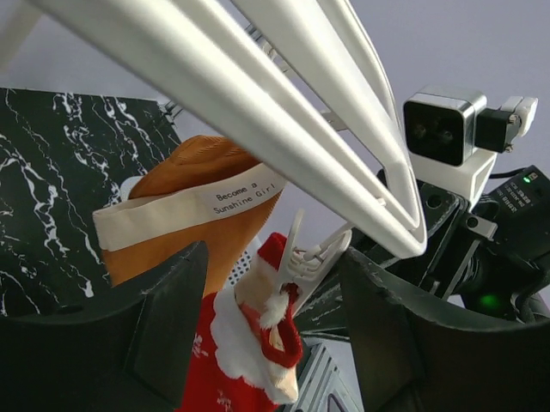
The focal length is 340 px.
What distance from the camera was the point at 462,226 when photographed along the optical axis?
0.195 meters

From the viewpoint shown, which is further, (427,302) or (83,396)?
(427,302)

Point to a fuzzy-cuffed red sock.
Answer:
(228, 360)

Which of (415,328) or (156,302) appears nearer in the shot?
(415,328)

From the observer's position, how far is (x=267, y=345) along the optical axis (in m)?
0.155

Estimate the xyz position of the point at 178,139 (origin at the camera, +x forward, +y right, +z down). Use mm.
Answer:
(813, -238, -170)

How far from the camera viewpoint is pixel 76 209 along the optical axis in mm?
515

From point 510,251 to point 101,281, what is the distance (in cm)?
50.3

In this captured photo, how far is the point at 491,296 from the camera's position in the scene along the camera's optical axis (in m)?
0.273

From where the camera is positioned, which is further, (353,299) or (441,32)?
(441,32)

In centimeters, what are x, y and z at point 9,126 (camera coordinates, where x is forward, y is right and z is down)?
(49.3, -39.6, -12.3)

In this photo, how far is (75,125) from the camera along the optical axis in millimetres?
588

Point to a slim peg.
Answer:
(302,256)

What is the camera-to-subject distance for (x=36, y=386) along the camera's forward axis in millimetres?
51

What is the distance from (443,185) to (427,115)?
46 millimetres

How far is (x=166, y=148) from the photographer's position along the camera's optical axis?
75.8 cm

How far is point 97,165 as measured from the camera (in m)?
0.586

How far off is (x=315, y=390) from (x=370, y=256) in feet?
2.293

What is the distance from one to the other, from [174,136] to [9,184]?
394mm
